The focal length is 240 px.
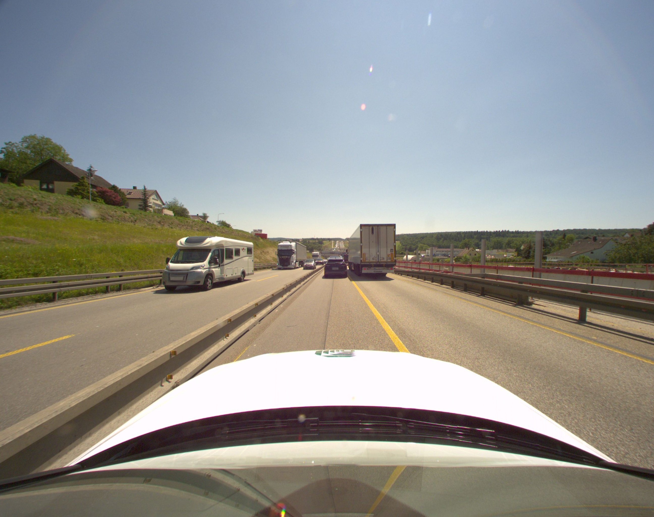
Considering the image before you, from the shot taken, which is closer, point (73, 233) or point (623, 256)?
point (73, 233)

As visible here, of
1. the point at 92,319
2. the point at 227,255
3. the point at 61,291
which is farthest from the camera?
the point at 227,255

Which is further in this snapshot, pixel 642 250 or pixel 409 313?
pixel 642 250

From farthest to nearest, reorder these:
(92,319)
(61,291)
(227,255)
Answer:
1. (227,255)
2. (61,291)
3. (92,319)

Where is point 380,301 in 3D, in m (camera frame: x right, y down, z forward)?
(1.67, 1.50, 8.33)

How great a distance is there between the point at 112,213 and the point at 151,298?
41.4m

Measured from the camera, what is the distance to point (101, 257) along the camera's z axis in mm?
15594

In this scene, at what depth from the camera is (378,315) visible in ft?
20.8

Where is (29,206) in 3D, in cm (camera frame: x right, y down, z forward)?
(-3521, -581, 2854)

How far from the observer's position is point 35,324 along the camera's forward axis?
5.80m

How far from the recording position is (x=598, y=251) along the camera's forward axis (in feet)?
211

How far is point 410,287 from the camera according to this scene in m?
12.6

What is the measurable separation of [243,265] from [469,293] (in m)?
13.0

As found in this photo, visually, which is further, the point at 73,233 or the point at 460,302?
the point at 73,233

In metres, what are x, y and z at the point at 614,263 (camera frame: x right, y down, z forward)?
(32.84, 0.78, 28.46)

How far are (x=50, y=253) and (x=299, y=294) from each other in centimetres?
1412

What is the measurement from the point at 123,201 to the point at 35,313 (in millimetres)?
62101

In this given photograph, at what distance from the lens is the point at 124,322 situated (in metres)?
5.95

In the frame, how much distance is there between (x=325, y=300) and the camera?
8.82 metres

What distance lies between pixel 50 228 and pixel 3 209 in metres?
6.82

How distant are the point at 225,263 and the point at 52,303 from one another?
6584 millimetres

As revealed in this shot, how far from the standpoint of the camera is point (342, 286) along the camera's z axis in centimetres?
1320

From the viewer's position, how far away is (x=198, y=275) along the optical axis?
11.8 metres
